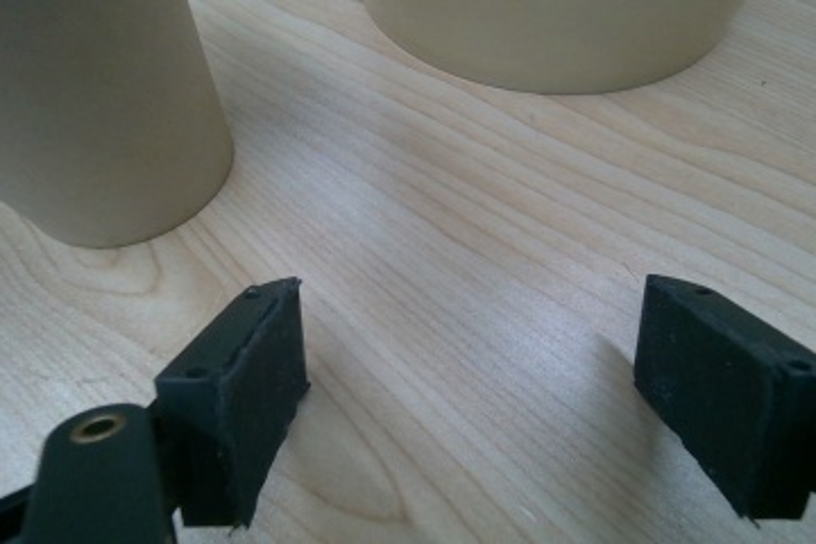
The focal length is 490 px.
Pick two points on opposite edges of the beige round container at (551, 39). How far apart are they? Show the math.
True span ≈ 9.9 cm
Opposite edges: (400, 47), (715, 47)
Apparent span = 715 - 400 = 315 px
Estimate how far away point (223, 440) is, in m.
0.060
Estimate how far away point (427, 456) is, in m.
0.096
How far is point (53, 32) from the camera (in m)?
0.077
